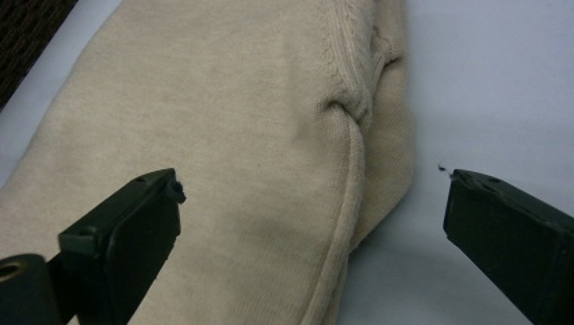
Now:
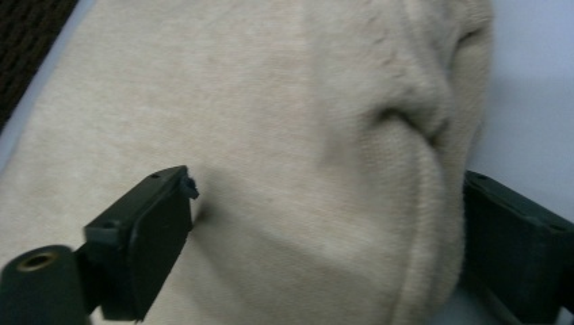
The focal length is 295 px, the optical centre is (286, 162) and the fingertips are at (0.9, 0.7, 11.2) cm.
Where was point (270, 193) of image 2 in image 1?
[259, 161]
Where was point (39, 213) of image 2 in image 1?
[66, 186]
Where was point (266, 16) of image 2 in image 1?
[257, 41]
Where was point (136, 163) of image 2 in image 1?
[153, 144]
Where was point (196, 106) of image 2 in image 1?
[202, 103]
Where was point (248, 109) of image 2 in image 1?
[242, 105]
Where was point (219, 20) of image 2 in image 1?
[221, 42]
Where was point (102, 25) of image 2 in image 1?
[118, 38]
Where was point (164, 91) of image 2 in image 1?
[176, 91]
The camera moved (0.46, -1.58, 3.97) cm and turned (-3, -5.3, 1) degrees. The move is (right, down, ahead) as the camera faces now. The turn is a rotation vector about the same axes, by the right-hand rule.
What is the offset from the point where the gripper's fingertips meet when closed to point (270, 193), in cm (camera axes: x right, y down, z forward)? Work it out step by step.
Same point in image 1: (259, 161)
Lens distortion: small
Without the rotation = (259, 161) rotated by (3, 5.3, -1) degrees = (286, 146)
Parallax in y = 146 - 193 = -47 px
Pixels from centre = 146 - 162 = -16 px
Depth = (focal length * move down - pixels from centre * move ahead) / parallax = (295 * (-1.58) - (-16) * 3.97) / (-47) = (-466.1 - (-63.52)) / (-47) = -402.58 / (-47) = 8.6 cm
Right of the camera = (x - centre x) * depth / focal length = (270 - 286) * 8.6 / 295 = -0.5 cm
Down from the camera = (y - centre y) * depth / focal length = (193 - 162) * 8.6 / 295 = 0.9 cm
Offset = (right, down, depth) - fingertips = (-0.5, 0.9, 8.6) - (0.9, 0.7, 11.2) = (-1.4, 0.2, -2.6) cm
Is that point where the fingertips would close? maybe
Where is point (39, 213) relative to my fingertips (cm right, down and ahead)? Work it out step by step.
Same point in image 1: (66, 186)
Lens distortion: small
Without the rotation = (66, 186) rotated by (3, 5.3, -1) degrees = (107, 173)
Parallax in x = 107 - 39 = 68 px
Pixels from centre = 107 - 286 = -179 px
Depth = (focal length * move right - pixels from centre * move ahead) / parallax = (295 * 0.46 - (-179) * 3.97) / 68 = (135.7 - (-710.63)) / 68 = 846.33 / 68 = 12.4 cm
Right of the camera = (x - centre x) * depth / focal length = (39 - 286) * 12.4 / 295 = -10.4 cm
Down from the camera = (y - centre y) * depth / focal length = (213 - 162) * 12.4 / 295 = 2.1 cm
Offset = (right, down, depth) - fingertips = (-10.4, 2.1, 12.4) - (0.9, 0.7, 11.2) = (-11.3, 1.4, 1.2) cm
Is that point where the fingertips would close? no
